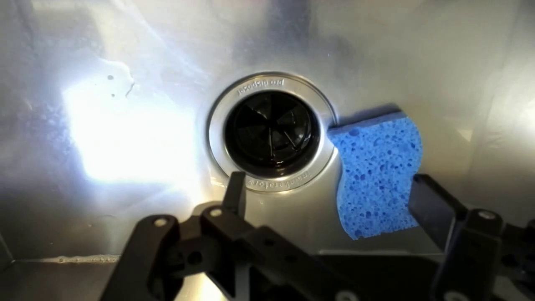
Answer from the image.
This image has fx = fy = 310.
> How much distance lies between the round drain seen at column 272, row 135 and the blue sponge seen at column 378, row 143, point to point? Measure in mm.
103 mm
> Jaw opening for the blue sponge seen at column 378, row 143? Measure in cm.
7.0 cm
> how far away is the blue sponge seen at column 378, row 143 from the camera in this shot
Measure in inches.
10.5 in
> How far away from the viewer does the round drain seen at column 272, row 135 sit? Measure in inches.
12.3 in
